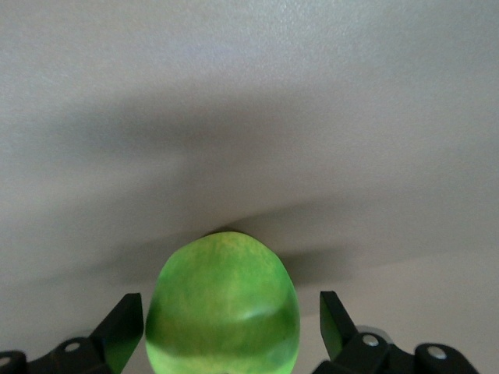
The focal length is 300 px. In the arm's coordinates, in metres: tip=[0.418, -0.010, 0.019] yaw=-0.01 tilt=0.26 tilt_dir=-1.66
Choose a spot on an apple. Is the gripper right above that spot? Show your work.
Apple: at (222, 308)
Where the gripper would land: (231, 297)
Error right in the image ≈ -0.001 m
Error up in the image ≈ 0.021 m, after correcting for the viewing angle (in raw pixels, the point is below the landing spot)
Image right, in the arm's axes = (cos(yaw), sin(yaw)) = (cos(-0.01), sin(-0.01)) = (1.000, -0.010)
Image up, in the arm's axes = (-sin(yaw), cos(yaw)) = (0.010, 1.000)
Move = error right * image right + error up * image up = -0.001 * (1.000, -0.010) + 0.021 * (0.010, 1.000) = (-0.001, 0.021) m
Goal = tip + move = (0.418, -0.010) + (-0.001, 0.021) = (0.417, 0.011) m
Distance to move = sqrt((-0.001)^2 + 0.021^2) = 0.021 m
Lined up (within 0.02 m)? 0.021 >= 0.02, so no
